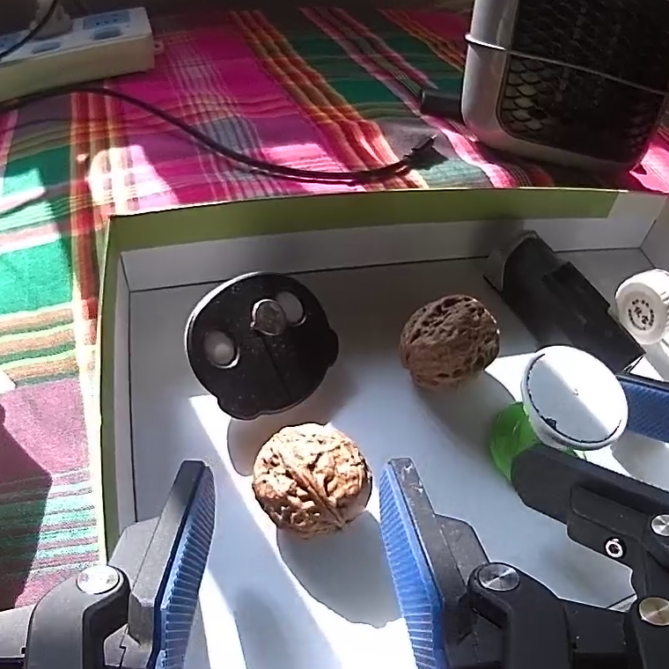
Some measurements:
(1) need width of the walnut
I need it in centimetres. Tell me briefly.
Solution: Close to 2.8 centimeters.
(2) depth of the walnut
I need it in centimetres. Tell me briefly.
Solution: 12.3 centimeters, roughly.
